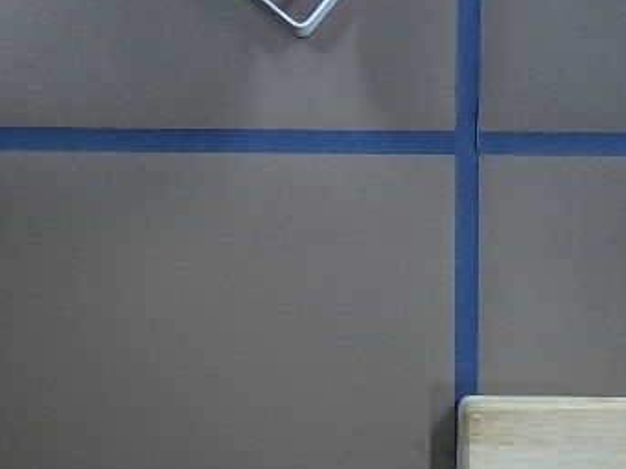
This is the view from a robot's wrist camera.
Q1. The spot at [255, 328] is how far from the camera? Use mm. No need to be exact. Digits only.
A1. 353

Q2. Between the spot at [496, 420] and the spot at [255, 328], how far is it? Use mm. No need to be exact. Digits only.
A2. 105

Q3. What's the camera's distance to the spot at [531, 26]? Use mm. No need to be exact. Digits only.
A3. 358

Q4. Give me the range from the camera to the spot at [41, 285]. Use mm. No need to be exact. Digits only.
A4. 355

